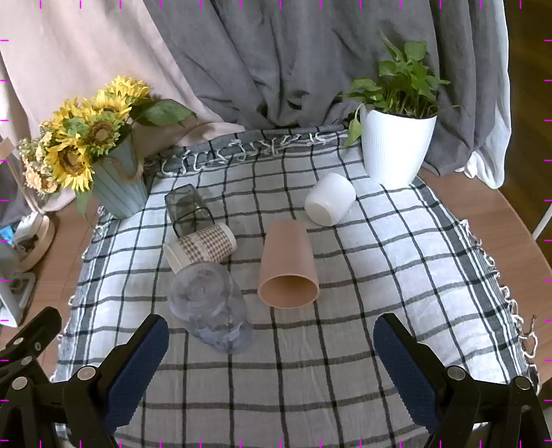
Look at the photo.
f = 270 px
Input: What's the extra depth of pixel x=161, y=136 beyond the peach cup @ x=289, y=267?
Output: 26 cm
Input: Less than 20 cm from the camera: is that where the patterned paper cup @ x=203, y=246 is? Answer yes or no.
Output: no
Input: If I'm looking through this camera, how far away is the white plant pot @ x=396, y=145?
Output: 41 cm
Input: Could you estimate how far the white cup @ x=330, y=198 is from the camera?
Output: 39 cm
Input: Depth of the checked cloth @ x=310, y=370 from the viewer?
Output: 28 cm
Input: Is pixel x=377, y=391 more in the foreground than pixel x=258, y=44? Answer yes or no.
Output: yes
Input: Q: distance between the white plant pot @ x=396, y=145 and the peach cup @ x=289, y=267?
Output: 28 cm
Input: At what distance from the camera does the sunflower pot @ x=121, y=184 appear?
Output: 46 cm
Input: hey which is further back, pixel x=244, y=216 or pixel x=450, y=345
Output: pixel x=244, y=216
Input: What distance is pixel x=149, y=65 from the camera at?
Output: 44 cm
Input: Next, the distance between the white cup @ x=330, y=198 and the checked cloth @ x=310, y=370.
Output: 24 cm
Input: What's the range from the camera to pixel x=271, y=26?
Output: 42 cm
